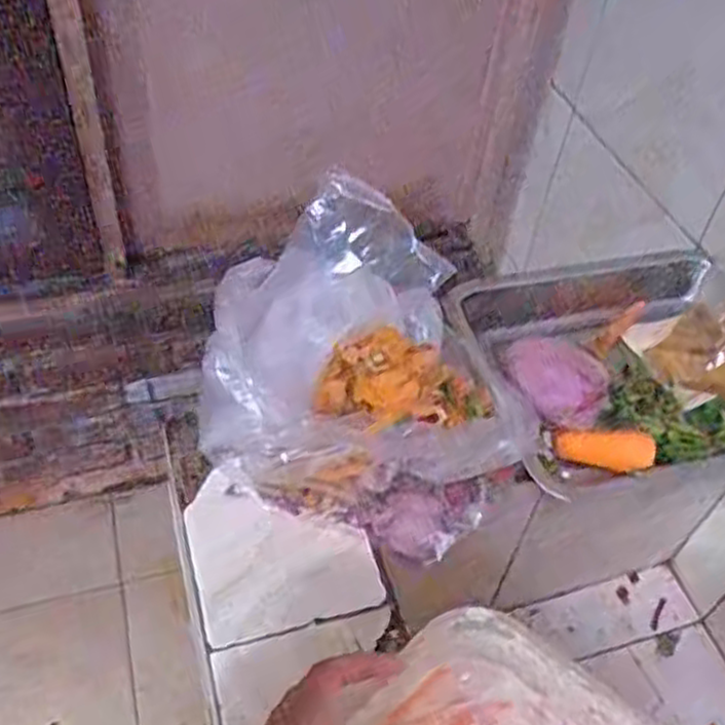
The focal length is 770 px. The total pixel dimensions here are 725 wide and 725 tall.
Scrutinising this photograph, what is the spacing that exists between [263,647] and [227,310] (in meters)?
0.249

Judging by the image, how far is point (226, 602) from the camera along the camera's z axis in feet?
1.789

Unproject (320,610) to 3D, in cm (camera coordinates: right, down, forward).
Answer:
(-2.9, 17.4, 54.3)

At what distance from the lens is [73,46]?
0.901ft

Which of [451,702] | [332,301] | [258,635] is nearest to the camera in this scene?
[451,702]

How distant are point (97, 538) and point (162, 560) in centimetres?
12.1

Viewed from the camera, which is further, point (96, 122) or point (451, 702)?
point (451, 702)

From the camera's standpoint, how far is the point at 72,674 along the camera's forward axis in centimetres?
122.7

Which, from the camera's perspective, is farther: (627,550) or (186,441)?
(627,550)

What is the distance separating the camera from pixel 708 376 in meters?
0.664

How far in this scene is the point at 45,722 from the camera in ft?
3.882

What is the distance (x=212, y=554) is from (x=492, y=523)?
24.5cm

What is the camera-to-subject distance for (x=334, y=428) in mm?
546

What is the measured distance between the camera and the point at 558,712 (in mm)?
423

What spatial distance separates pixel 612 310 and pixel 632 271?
0.135 feet

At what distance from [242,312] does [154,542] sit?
2.704 ft

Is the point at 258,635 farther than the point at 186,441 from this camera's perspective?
No

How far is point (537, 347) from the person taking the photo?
2.190 feet

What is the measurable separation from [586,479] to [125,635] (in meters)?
0.913

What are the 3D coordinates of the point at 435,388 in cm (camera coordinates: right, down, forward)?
(5.3, 1.9, 55.9)

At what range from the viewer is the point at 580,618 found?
85.5cm

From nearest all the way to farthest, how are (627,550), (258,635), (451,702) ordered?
(451,702)
(258,635)
(627,550)

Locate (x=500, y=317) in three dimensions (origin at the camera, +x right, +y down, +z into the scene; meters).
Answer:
(0.128, -0.041, 0.713)
